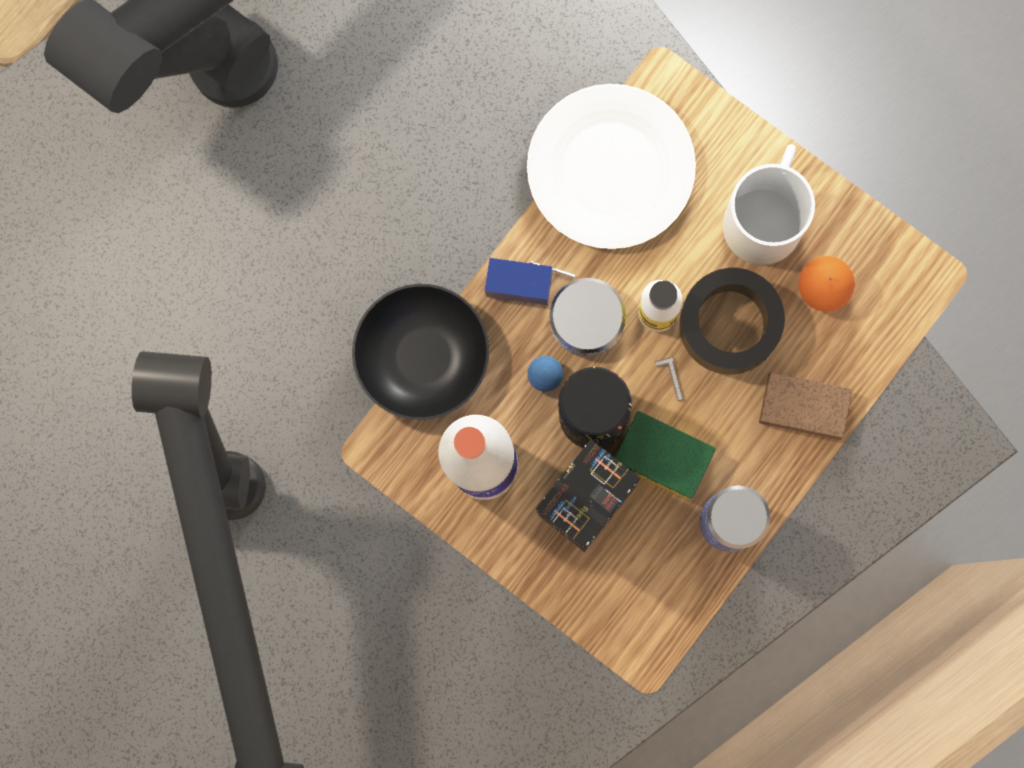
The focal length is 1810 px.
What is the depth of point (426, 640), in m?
2.002
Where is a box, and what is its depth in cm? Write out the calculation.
Pixel: (805, 406)
Edges: (764, 398), (847, 414)
Span in the image = √((847 − 764)² + (414 − 398)²) = 85 px
Physical span ≈ 9.3 cm
Distance from the camera = focal length × physical span ÷ span in the image = 1810 × 9.3 ÷ 85 = 198.0 cm
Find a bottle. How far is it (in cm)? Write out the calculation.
Pixel: (478, 457)
Edges: (454, 483), (505, 431)
Span in the image = √((505 − 454)² + (483 − 431)²) = 73 px
Physical span ≈ 7.4 cm
Distance from the camera = focal length × physical span ÷ span in the image = 1810 × 7.4 ÷ 73 = 183.5 cm
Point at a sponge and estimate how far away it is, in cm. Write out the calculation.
Pixel: (664, 455)
Edges: (625, 436), (703, 474)
Span in the image = √((703 − 625)² + (474 − 436)²) = 87 px
Physical span ≈ 9.5 cm
Distance from the camera = focal length × physical span ÷ span in the image = 1810 × 9.5 ÷ 87 = 197.6 cm
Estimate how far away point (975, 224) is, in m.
2.873
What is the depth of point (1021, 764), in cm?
277.0
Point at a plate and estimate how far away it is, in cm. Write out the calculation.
Pixel: (611, 166)
Edges: (552, 224), (669, 108)
Span in the image = √((669 − 552)² + (224 − 108)²) = 165 px
Physical span ≈ 18.8 cm
Distance from the camera = focal length × physical span ÷ span in the image = 1810 × 18.8 ÷ 165 = 206.2 cm
